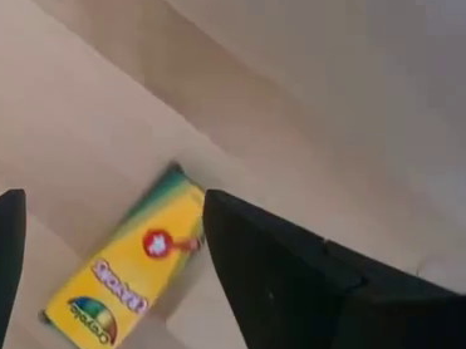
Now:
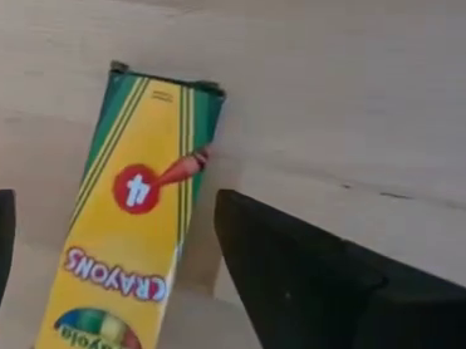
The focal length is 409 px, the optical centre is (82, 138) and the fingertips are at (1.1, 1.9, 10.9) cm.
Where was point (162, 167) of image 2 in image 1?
[177, 238]
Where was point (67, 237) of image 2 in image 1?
[100, 251]
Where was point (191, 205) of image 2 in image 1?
[182, 268]
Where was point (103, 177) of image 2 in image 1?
[141, 227]
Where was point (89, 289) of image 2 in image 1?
[102, 289]
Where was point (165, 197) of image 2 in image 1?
[171, 255]
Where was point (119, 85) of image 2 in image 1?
[173, 178]
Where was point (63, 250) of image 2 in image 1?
[94, 257]
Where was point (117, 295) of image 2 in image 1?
[117, 300]
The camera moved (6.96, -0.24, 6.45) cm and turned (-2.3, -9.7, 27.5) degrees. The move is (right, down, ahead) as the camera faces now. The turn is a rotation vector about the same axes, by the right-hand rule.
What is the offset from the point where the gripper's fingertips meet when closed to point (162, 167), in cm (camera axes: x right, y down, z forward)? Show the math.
Match in image 1: (177, 238)
Lens distortion: small
Corrected for the turn = (177, 238) rotated by (2.3, 9.7, -27.5) degrees = (285, 152)
Disparity in x = 285 - 162 = 123 px
Pixels from centre = 285 - 82 = 203 px
Depth = (focal length * move right - pixels from centre * move ahead) / disparity = (409 * 6.96 - 203 * 6.45) / 123 = (2846.64 - 1309.35) / 123 = 1537.29 / 123 = 12.5 cm
Right of the camera = (x - centre x) * depth / focal length = (162 - 82) * 12.5 / 409 = 2.4 cm
Down from the camera = (y - centre y) * depth / focal length = (167 - 138) * 12.5 / 409 = 0.9 cm
Offset = (right, down, depth) - fingertips = (2.4, 0.9, 12.5) - (1.1, 1.9, 10.9) = (1.3, -1.0, 1.6) cm
Between the fingers? no
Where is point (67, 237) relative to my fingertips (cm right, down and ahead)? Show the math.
Match in image 1: (100, 251)
Lens distortion: small
Corrected for the turn = (100, 251) rotated by (2.3, 9.7, -27.5) degrees = (215, 199)
Disparity in x = 215 - 67 = 148 px
Pixels from centre = 215 - 82 = 133 px
Depth = (focal length * move right - pixels from centre * move ahead) / disparity = (409 * 6.96 - 133 * 6.45) / 148 = (2846.64 - 857.85) / 148 = 1988.79 / 148 = 13.4 cm
Right of the camera = (x - centre x) * depth / focal length = (67 - 82) * 13.4 / 409 = -0.5 cm
Down from the camera = (y - centre y) * depth / focal length = (237 - 138) * 13.4 / 409 = 3.2 cm
Offset = (right, down, depth) - fingertips = (-0.5, 3.2, 13.4) - (1.1, 1.9, 10.9) = (-1.6, 1.3, 2.5) cm
Between the fingers? no
